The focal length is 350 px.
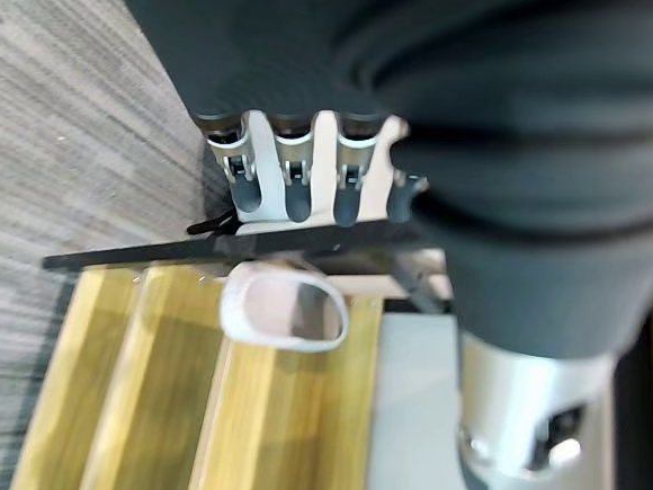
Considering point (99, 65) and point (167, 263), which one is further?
point (99, 65)

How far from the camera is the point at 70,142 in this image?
64.1 centimetres

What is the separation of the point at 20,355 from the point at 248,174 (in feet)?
2.10

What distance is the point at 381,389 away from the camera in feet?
1.58

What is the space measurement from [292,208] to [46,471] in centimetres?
60.1

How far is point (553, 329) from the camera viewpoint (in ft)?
0.20

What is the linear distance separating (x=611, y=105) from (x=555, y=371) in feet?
0.16

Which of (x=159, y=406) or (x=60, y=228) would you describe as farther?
(x=60, y=228)

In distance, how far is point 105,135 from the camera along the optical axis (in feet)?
2.26

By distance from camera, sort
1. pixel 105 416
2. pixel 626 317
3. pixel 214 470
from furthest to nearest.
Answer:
1. pixel 105 416
2. pixel 214 470
3. pixel 626 317

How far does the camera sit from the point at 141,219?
0.73 meters

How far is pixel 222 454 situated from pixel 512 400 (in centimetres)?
33.3

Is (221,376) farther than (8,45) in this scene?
No

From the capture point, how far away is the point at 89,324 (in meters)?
0.56

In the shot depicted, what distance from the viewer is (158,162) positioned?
76.6 cm

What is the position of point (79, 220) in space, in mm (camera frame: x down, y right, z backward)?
(-41, -431, -644)

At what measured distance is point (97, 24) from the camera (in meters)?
0.69

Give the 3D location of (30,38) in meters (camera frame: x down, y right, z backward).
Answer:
(-0.328, -0.472, -0.604)

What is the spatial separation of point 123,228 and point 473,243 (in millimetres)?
765

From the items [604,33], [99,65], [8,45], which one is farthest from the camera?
[99,65]

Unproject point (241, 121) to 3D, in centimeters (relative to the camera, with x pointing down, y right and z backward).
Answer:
(-3.7, -2.5, -10.9)

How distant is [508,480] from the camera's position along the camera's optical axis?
0.286 ft

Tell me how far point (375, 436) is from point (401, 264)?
0.957 feet
